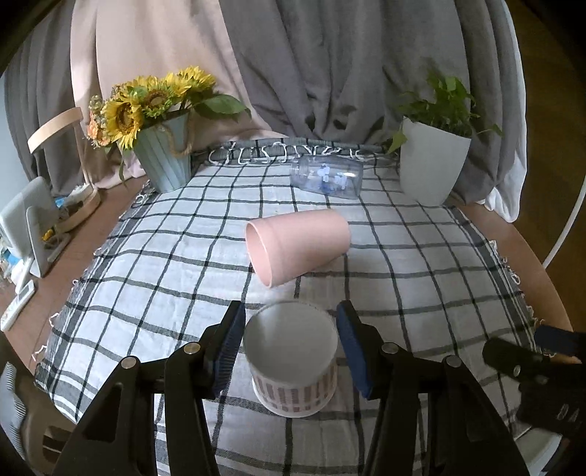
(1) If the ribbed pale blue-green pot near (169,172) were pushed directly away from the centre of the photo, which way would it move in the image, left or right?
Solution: left
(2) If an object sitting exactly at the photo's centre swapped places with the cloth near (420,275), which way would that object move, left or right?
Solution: right
